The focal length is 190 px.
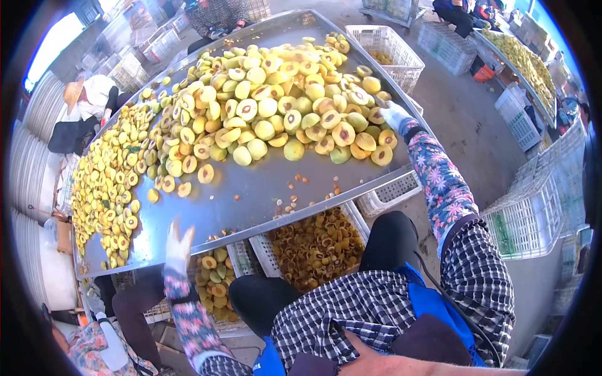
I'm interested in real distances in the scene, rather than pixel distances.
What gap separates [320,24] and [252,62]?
1.858 feet

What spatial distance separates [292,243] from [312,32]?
98.1 centimetres

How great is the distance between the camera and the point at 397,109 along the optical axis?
1.487ft

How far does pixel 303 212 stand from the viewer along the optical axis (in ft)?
1.477

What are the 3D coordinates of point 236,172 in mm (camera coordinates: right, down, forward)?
(-202, -25, 553)

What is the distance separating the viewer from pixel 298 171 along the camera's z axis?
53.4 cm

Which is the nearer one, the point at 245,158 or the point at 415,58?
the point at 245,158

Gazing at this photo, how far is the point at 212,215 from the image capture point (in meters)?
0.530

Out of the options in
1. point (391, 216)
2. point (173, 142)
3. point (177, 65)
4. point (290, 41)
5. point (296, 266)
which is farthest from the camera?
point (177, 65)

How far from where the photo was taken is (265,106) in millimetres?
520

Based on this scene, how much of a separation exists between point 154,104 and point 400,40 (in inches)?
56.50

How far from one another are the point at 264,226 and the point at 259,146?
22.5 cm

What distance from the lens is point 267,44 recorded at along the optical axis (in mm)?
755

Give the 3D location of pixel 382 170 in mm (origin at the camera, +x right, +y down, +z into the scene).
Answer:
(221, -28, 513)

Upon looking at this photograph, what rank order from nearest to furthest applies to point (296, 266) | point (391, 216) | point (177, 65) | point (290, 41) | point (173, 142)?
point (391, 216) < point (173, 142) < point (296, 266) < point (290, 41) < point (177, 65)

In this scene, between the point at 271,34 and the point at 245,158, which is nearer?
the point at 245,158

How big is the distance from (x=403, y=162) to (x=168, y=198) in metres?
0.824

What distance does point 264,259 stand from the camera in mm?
587

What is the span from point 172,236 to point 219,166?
279 mm

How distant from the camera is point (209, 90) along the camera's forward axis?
495 mm

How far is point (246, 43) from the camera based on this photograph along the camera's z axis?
2.566 feet

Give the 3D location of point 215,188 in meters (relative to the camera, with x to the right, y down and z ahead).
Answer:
(-0.269, 0.023, 0.546)
